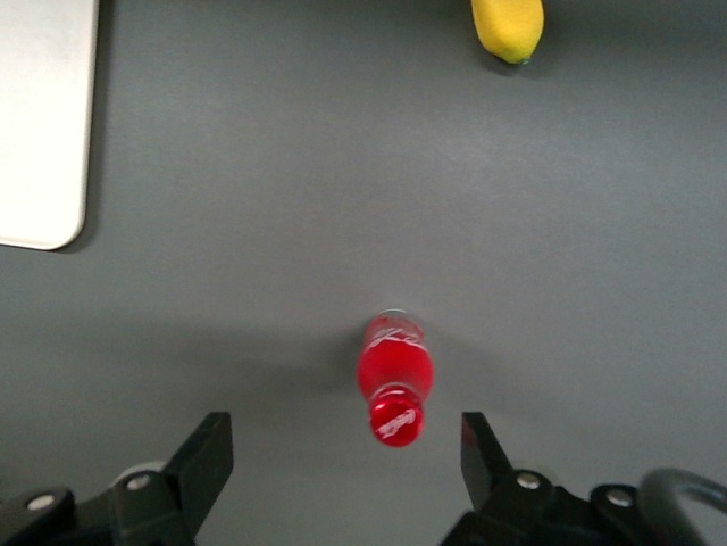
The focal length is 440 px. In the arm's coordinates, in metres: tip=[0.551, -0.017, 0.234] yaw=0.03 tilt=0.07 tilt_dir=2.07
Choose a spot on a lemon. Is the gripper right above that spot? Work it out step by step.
Lemon: pixel (509, 27)
Where the gripper would land: (368, 314)
Offset right in the picture ≈ 0.115 m
Offset up in the picture ≈ 0.230 m
Picture right, in the arm's axes = (cos(yaw), sin(yaw)) = (cos(0.03), sin(0.03)) = (1.000, 0.030)
Picture up, in the arm's axes = (-sin(yaw), cos(yaw)) = (-0.030, 1.000)
Move = offset right × picture right + offset up × picture up = 0.115 × (1.000, 0.030) + 0.230 × (-0.030, 1.000) = (0.108, 0.233) m
New position = tip + move = (0.551, -0.017) + (0.108, 0.233) = (0.659, 0.216) m
Distance to move = √(0.108² + 0.233²) = 0.257 m
Lined up (within 0.02 m)? 0.257 ≥ 0.02, so no
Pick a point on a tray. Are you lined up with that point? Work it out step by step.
Tray: pixel (42, 125)
Where the gripper would land: (368, 314)
Offset right in the picture ≈ -0.293 m
Offset up in the picture ≈ 0.177 m
Picture right, in the arm's axes = (cos(yaw), sin(yaw)) = (cos(0.03), sin(0.03)) = (1.000, 0.030)
Picture up, in the arm's axes = (-sin(yaw), cos(yaw)) = (-0.030, 1.000)
Move = offset right × picture right + offset up × picture up = -0.293 × (1.000, 0.030) + 0.177 × (-0.030, 1.000) = (-0.298, 0.168) m
New position = tip + move = (0.551, -0.017) + (-0.298, 0.168) = (0.253, 0.151) m
Distance to move = √((-0.298)² + 0.168²) = 0.342 m
Lined up (within 0.02 m)? 0.342 ≥ 0.02, so no
